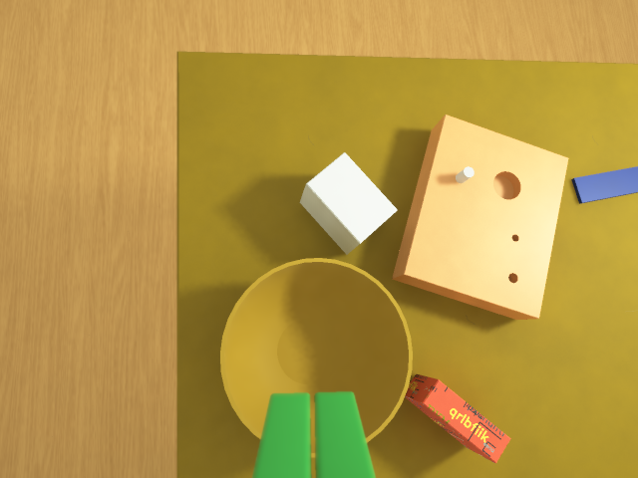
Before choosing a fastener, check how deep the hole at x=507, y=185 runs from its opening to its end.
0.012 meters
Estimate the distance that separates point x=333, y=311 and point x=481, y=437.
0.152 meters
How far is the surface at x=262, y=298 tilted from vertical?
28 deg
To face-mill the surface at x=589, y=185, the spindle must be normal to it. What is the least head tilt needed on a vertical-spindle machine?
0 deg
